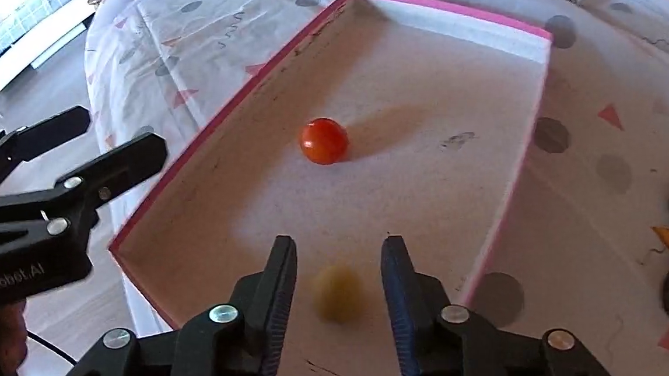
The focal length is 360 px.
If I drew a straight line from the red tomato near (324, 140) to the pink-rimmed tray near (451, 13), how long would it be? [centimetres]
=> 16.1
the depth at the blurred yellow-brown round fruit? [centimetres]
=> 18.0
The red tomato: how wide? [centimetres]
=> 3.2
